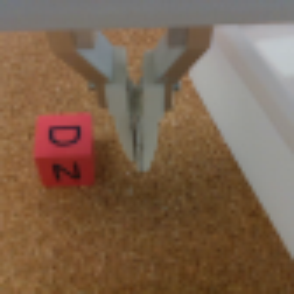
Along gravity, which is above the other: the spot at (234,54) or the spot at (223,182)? The spot at (234,54).
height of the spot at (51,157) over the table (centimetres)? 3 cm.
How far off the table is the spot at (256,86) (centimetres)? 10 cm.
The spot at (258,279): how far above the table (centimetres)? 0 cm.
